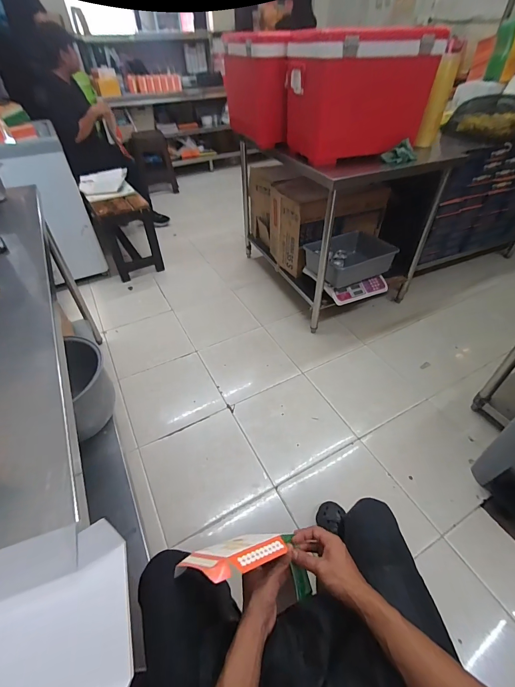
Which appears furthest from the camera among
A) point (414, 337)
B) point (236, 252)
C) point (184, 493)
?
point (236, 252)

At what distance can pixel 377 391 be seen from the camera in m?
1.54

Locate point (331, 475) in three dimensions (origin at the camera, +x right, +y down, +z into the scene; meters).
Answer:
(0.283, 0.505, 1.217)

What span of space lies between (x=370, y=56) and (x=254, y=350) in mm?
1238

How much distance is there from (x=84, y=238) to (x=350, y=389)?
69.89 inches

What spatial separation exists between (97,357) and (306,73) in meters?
1.26

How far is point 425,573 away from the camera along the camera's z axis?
1.00 meters

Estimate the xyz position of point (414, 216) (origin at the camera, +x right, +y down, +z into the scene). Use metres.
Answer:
(1.014, -0.822, 2.050)

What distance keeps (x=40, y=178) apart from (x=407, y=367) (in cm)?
218.7

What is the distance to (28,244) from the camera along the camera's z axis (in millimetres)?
1233

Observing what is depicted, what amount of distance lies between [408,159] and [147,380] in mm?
1528

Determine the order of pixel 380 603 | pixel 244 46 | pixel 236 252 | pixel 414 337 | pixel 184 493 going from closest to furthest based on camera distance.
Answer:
1. pixel 380 603
2. pixel 184 493
3. pixel 244 46
4. pixel 414 337
5. pixel 236 252

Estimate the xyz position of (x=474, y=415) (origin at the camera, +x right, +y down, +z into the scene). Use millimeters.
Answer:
(916, 305, 1344)

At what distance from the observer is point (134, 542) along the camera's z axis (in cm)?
88.2

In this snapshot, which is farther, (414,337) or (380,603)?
(414,337)

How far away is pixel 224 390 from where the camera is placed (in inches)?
58.85

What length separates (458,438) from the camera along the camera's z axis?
1306 millimetres

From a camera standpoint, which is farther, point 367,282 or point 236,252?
point 236,252

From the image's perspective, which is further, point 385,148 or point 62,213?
point 62,213

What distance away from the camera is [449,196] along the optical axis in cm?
166.3

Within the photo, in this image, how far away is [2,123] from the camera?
1515mm

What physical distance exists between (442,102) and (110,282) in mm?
1999

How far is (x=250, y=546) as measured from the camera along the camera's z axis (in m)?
0.50
